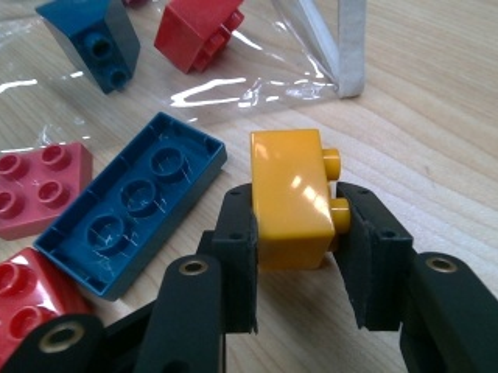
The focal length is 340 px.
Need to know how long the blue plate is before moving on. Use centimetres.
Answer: 6.3 centimeters
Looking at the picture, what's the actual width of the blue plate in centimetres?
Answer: 3.3 centimeters
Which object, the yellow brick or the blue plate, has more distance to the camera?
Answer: the blue plate
